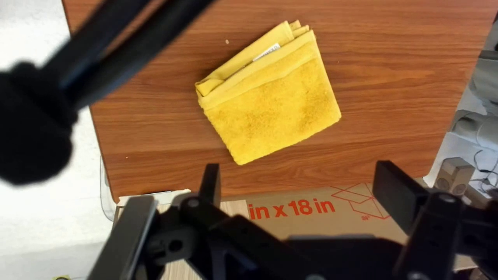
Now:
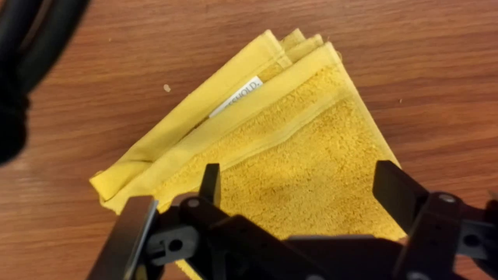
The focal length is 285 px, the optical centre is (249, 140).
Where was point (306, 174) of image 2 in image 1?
[291, 93]
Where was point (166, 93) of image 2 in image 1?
[226, 44]
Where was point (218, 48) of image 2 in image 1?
[258, 24]
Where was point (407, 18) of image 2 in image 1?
[347, 21]
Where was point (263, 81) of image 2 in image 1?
[280, 46]
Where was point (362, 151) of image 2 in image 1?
[318, 84]
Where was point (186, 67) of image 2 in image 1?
[239, 31]
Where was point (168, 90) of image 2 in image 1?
[227, 43]
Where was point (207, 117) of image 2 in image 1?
[252, 61]
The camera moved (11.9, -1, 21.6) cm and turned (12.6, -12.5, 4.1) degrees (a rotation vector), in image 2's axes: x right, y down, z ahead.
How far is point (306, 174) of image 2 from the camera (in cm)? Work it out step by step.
Same point in image 1: (291, 93)
Lens distortion: small
Without the rotation = (291, 93) rotated by (-12.6, 12.5, -4.1) degrees = (355, 150)
Shift in x = 355 − 306 = 49 px
Pixels from centre = 355 − 249 = 106 px
Depth = (focal length × move right − pixels from centre × move ahead) / shift = (285 × 11.9 − 106 × 21.6) / 49 = (3391.5 − 2289.6) / 49 = 1101.9 / 49 = 22.5 cm
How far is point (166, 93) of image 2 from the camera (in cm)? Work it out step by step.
Same point in image 1: (226, 44)
Lens distortion: small
Without the rotation = (226, 44) rotated by (-12.6, 12.5, -4.1) degrees = (284, 109)
Shift in x = 284 − 166 = 118 px
Pixels from centre = 284 − 249 = 35 px
Depth = (focal length × move right − pixels from centre × move ahead) / shift = (285 × 11.9 − 35 × 21.6) / 118 = (3391.5 − 756) / 118 = 2635.5 / 118 = 22.3 cm
